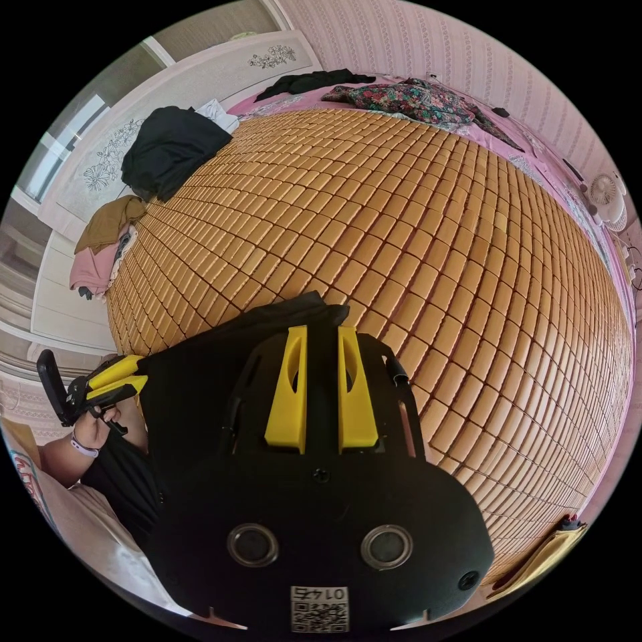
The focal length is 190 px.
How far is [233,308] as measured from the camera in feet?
0.679

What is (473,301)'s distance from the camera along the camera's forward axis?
0.159 m

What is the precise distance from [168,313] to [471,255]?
16.49 inches

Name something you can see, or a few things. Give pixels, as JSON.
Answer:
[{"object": "pink garment", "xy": [93, 264]}, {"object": "brown garment", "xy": [110, 221]}, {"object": "floral-patterned garment", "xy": [414, 97]}]

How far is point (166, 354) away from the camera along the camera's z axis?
20.8 cm

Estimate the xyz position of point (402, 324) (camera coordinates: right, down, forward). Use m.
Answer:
(0.078, -0.002, 0.170)

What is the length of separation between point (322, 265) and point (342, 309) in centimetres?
5.7

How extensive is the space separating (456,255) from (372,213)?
0.111 m

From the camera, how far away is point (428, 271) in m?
0.174

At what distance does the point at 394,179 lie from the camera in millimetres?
204

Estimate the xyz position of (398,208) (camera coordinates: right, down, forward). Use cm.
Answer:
(9.5, -14.7, 19.5)

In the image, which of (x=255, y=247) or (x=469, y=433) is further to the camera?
(x=255, y=247)

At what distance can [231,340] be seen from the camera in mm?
194

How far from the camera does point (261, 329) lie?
0.191 m

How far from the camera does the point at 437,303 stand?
16.7 cm

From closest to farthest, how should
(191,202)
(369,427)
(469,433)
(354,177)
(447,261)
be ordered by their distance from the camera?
1. (369,427)
2. (469,433)
3. (447,261)
4. (354,177)
5. (191,202)

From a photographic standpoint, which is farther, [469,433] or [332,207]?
[332,207]

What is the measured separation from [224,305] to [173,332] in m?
0.103
